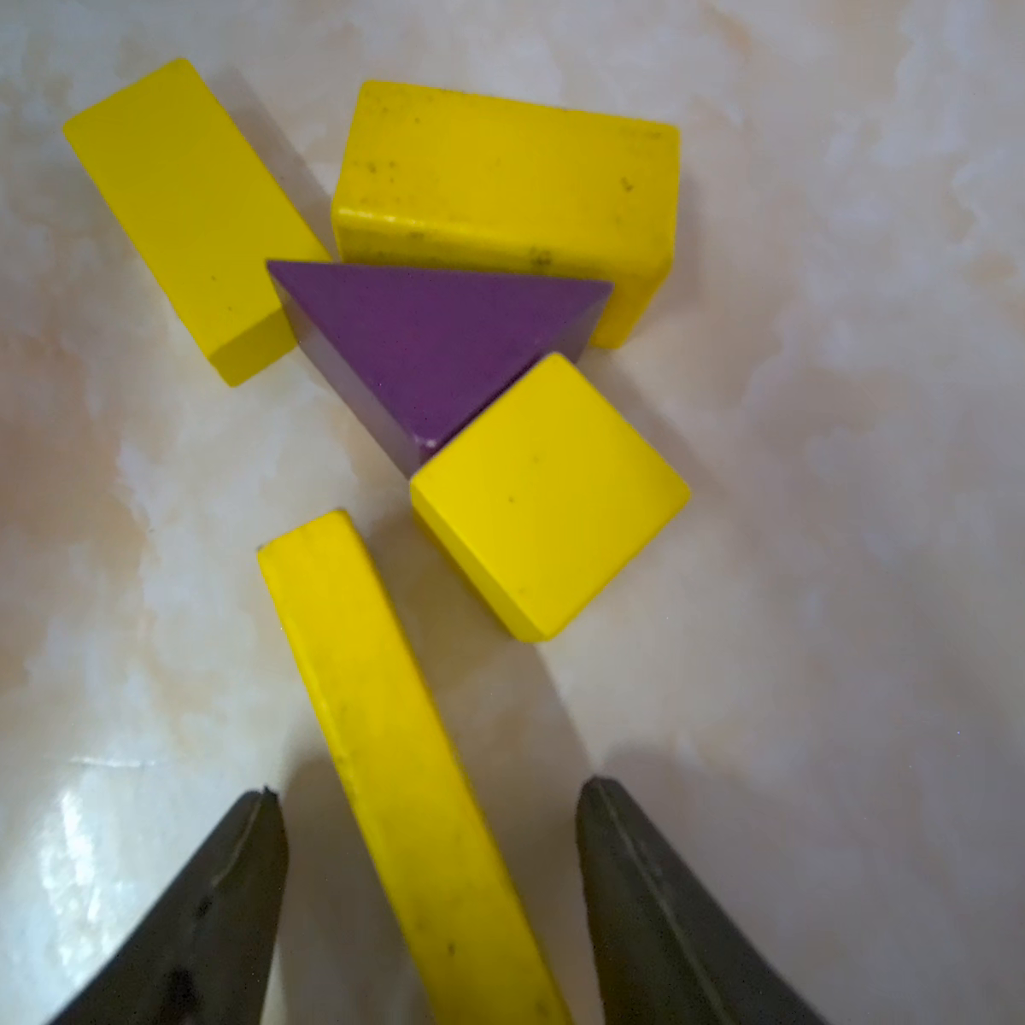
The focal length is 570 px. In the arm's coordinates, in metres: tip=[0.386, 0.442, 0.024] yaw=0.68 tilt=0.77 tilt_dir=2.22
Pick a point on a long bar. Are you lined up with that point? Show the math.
Long bar: pixel (384, 709)
Where the gripper would land if it went straight down: (433, 820)
Gap right in the picture ≈ -0.008 m
Gap up in the picture ≈ 0.017 m
Picture right, in the arm's axes = (cos(yaw), sin(yaw)) = (cos(0.68), sin(0.68)) = (0.778, 0.629)
Picture up, in the arm's axes = (-sin(yaw), cos(yaw)) = (-0.629, 0.778)
Move = gap right × picture right + gap up × picture up = -0.008 × (0.778, 0.629) + 0.017 × (-0.629, 0.778) = (-0.017, 0.008) m
Target = tip + move = (0.386, 0.442) + (-0.017, 0.008) = (0.369, 0.450) m
Distance to move = √((-0.017)² + 0.008²) = 0.019 m
Lined up (within 0.02 m)? 0.019 < 0.02, so yes
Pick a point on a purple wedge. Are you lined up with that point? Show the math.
Purple wedge: pixel (430, 347)
Where the gripper would land if it went straight down: (433, 820)
Gap right in the picture ≈ -0.002 m
Gap up in the picture ≈ 0.067 m
Picture right, in the arm's axes = (cos(yaw), sin(yaw)) = (cos(0.68), sin(0.68)) = (0.778, 0.629)
Picture up, in the arm's axes = (-sin(yaw), cos(yaw)) = (-0.629, 0.778)
Move = gap right × picture right + gap up × picture up = -0.002 × (0.778, 0.629) + 0.067 × (-0.629, 0.778) = (-0.044, 0.051) m
Target = tip + move = (0.386, 0.442) + (-0.044, 0.051) = (0.342, 0.493) m
Distance to move = √((-0.044)² + 0.051²) = 0.067 m
Lined up (within 0.02 m)? 0.067 ≥ 0.02, so no
